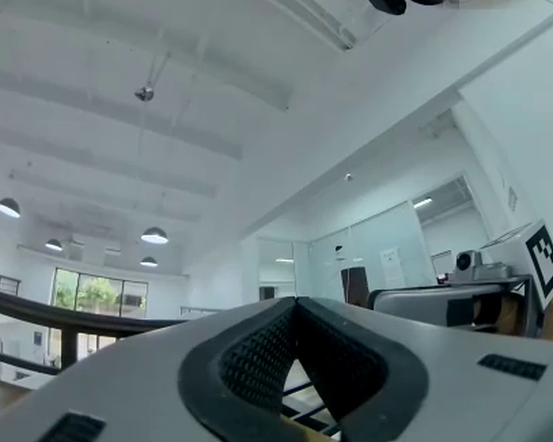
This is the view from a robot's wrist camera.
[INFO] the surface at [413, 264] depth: 331.1 cm.
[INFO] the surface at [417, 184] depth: 347.2 cm.
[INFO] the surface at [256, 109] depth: 338.4 cm.
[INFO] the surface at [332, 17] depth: 171.1 cm.
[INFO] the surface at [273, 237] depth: 529.5 cm.
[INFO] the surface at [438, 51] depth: 111.1 cm.
